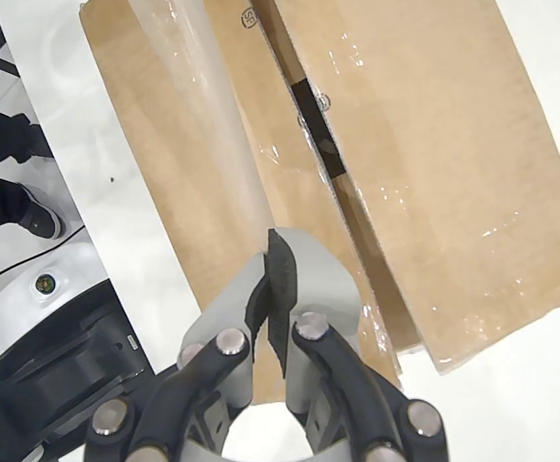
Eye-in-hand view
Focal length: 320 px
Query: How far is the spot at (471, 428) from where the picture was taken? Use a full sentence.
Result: From where the picture was taken, the spot at (471, 428) is about 351 millimeters away.
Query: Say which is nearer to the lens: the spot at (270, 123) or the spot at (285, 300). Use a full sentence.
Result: Out of the spot at (270, 123) and the spot at (285, 300), closest to the camera is the spot at (285, 300).
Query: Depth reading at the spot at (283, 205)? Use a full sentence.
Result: The estimated depth of the spot at (283, 205) from the camera is 192 millimeters.
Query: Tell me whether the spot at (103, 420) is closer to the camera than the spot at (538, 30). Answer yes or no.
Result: Yes.
